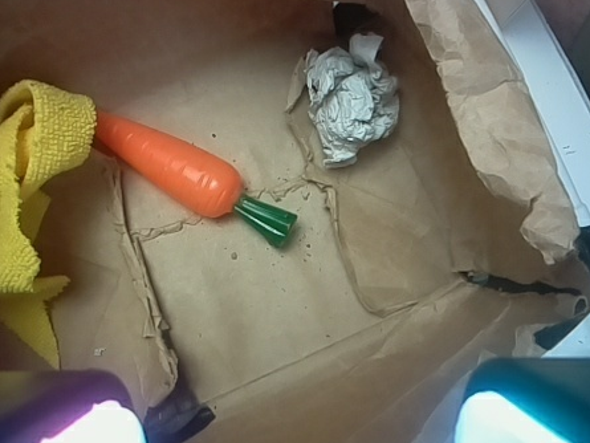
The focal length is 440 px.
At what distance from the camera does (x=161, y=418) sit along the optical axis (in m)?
0.214

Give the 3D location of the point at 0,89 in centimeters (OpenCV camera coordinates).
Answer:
(-14.0, -6.3, 20.1)

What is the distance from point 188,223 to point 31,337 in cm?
10.3

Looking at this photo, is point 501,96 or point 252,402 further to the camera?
point 252,402

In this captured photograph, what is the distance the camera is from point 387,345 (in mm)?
229

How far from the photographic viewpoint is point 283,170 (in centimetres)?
24.6

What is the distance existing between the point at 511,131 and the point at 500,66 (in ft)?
0.072

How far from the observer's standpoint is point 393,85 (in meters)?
0.220

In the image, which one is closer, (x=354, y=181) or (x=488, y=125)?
(x=488, y=125)

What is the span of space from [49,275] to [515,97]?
0.753 feet

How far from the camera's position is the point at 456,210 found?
0.234 metres

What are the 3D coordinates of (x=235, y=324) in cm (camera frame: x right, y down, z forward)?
(-3.2, 5.4, 22.9)

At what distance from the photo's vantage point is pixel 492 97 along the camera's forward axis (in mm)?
134

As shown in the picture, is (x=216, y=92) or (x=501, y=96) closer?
(x=501, y=96)

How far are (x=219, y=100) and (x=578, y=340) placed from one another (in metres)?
0.244

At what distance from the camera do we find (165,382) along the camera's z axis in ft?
0.715

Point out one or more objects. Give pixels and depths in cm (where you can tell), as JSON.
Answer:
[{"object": "carrot", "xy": [169, 166], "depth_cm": 22.1}, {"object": "white paper", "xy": [348, 102]}, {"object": "bag", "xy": [468, 94], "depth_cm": 13.6}]

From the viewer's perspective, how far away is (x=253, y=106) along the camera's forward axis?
0.248 meters
